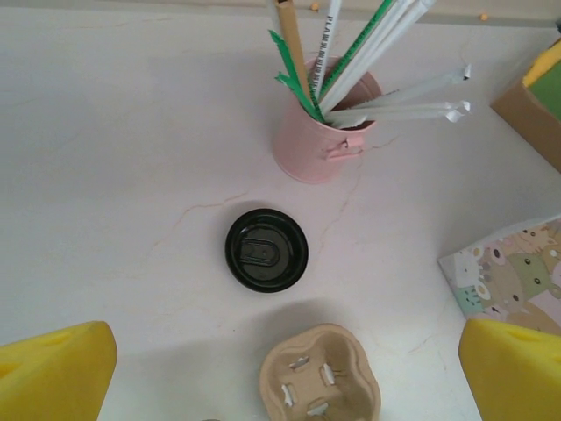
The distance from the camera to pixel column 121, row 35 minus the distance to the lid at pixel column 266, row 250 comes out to 0.074 meters.
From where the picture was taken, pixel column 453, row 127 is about 0.504 meters away.
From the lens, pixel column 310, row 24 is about 0.523 meters away.
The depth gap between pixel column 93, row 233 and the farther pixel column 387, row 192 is 0.088 meters.
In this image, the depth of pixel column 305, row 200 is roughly 0.416 meters.
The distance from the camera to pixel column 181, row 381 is 0.323 meters.
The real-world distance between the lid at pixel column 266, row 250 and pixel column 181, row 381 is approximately 0.152 meters.
